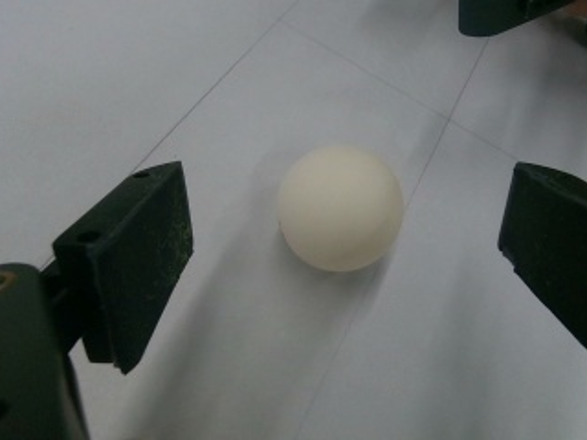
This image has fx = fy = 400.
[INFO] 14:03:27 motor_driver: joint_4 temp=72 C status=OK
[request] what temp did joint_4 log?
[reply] 72 C
[request] From where the camera sits, does the spot at pixel (145, 136) lie nearer than the spot at pixel (235, 349)? (Y/N)
[reply] N
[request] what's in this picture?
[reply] A small round ball rests on a flat surface marked with thin lines, with parts of the gripper showing around the edges.
[request] Say the depth of the white ball at (342, 209).
[reply] 110 millimetres
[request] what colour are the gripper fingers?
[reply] They're black, or a very dark green-grey.
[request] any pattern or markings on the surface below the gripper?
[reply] Yes, thin dark straight lines run across it and cross in places.
